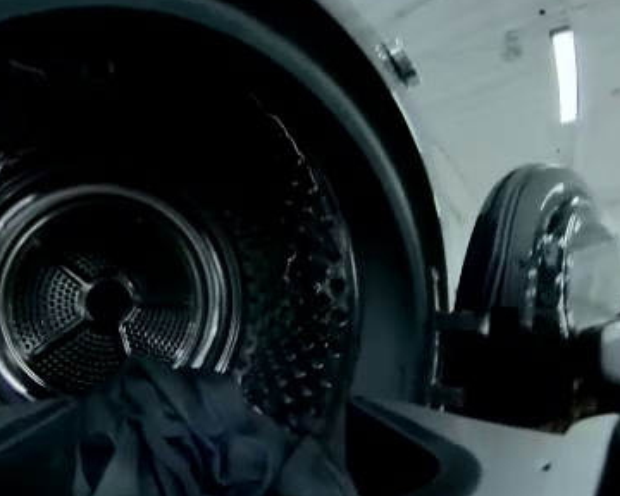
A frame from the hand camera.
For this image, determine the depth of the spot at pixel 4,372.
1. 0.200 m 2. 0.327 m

1

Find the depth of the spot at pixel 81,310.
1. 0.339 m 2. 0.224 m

1

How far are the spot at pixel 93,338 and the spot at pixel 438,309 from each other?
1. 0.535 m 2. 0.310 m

1

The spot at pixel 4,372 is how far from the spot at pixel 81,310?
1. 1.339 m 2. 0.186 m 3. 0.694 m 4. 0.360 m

2

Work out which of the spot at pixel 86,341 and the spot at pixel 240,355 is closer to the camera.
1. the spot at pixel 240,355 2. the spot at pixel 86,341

2

